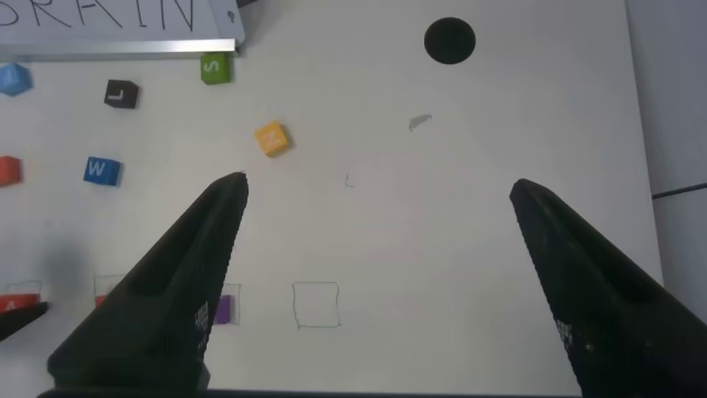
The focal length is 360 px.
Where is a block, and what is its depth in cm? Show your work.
Pixel: (122, 90)
Opposite edges: (120, 108), (122, 81)
Apparent size = sqrt((122 - 120)**2 + (108 - 81)**2) = 27 px
Actual size ~ 3.1 cm
Distance from the camera = focal length * actual size / apparent size = 360 * 3.1 / 27 = 41.3 cm
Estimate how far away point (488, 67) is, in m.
0.408
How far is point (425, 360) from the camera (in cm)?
37.2
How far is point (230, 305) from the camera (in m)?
0.394
